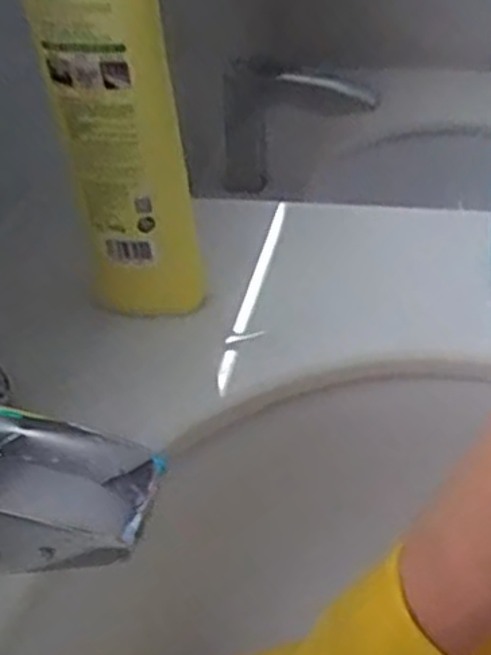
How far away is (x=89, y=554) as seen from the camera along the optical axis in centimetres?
24.9

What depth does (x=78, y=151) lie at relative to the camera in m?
0.482

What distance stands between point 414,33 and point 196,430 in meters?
1.005

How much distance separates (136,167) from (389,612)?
0.266m

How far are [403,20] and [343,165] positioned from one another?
242 mm

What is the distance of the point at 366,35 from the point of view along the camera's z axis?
1.235 meters

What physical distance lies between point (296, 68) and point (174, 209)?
0.691m

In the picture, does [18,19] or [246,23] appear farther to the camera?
[246,23]

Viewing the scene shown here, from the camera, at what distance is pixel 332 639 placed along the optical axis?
39.5 cm

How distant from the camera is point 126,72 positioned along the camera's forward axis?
0.449 metres

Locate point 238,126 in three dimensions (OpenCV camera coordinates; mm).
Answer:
(-4, -236, 1076)

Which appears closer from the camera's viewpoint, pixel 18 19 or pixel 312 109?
pixel 18 19

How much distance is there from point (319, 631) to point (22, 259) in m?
0.346

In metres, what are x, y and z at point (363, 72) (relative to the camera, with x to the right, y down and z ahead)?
(0.169, -0.349, 1.234)

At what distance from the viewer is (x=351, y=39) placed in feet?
3.984

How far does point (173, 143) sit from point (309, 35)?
730 millimetres

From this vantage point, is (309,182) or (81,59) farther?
(309,182)

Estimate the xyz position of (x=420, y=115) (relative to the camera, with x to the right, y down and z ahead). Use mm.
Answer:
(265, -313, 1303)

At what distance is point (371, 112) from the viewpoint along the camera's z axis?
4.091ft

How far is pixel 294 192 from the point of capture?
1145 mm

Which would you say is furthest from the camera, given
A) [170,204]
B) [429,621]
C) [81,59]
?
[170,204]

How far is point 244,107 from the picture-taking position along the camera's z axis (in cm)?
107.9

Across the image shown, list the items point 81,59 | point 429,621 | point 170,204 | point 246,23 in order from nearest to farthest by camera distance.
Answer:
point 429,621 < point 81,59 < point 170,204 < point 246,23
